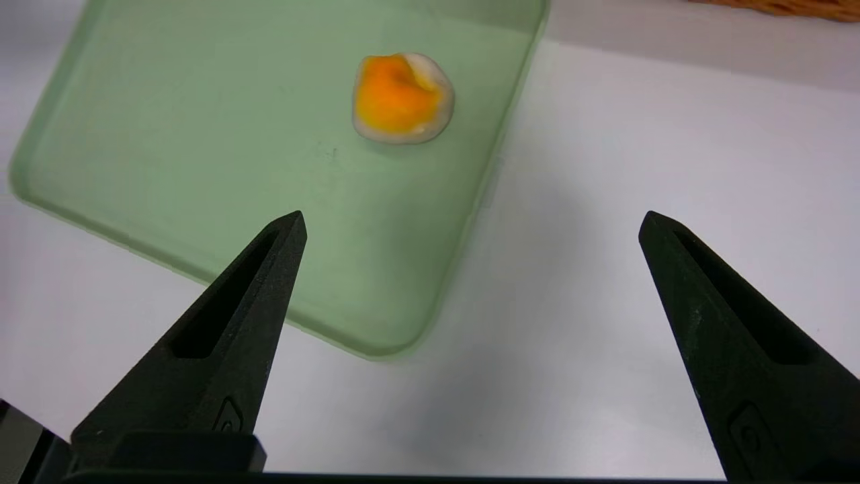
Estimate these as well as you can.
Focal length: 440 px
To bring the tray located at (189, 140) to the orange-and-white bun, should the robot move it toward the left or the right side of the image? right
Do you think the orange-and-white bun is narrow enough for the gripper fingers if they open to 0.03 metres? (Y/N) N
